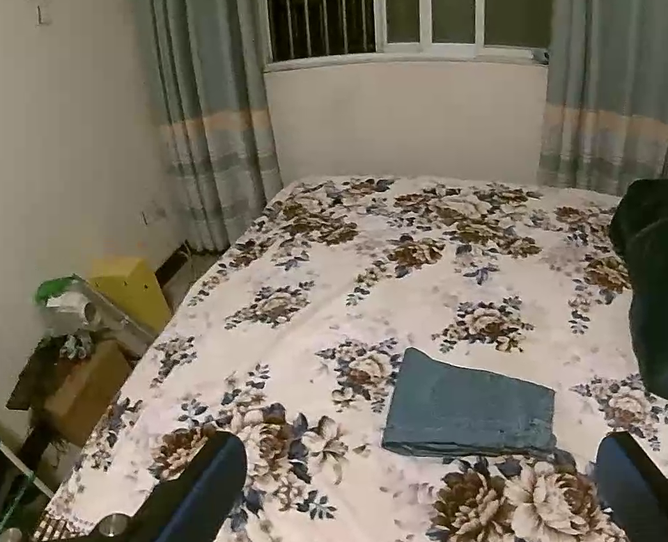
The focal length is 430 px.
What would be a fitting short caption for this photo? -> Folded cloth in a bedroom
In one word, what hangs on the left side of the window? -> Curtain
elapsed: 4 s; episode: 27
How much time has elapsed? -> 4 seconds have elapsed.
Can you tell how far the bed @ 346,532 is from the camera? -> 0.496 metres
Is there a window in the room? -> Yes, there is a window at the back of the room.
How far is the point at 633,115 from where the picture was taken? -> 1.153 metres
